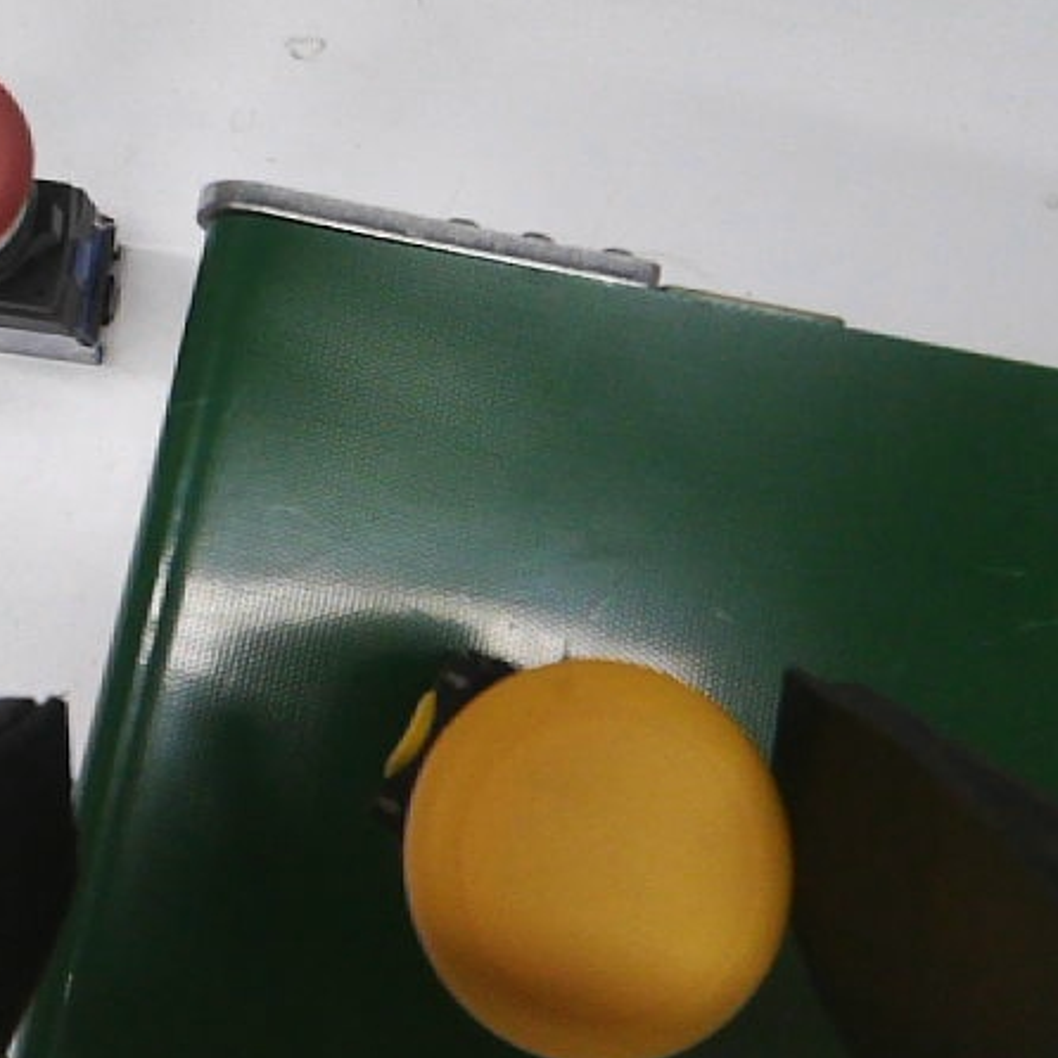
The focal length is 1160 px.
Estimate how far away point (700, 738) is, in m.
0.115
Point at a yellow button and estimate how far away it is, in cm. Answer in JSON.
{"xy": [598, 852], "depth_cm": 11.1}
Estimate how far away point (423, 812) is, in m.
0.115
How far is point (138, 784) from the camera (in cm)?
18.5
